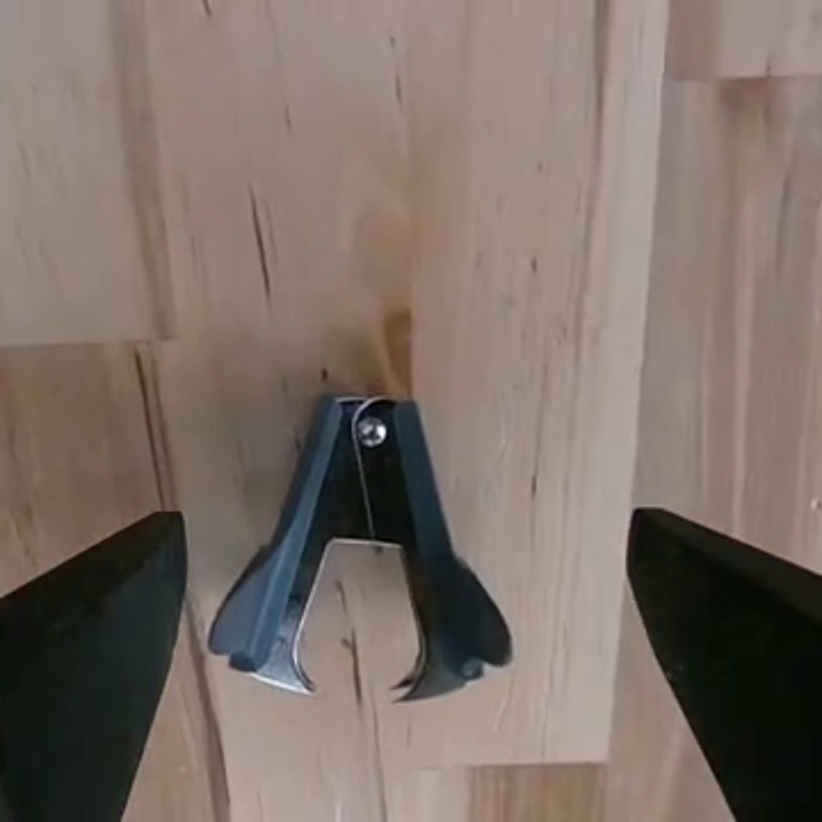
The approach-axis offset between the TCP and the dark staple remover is 1 inch.
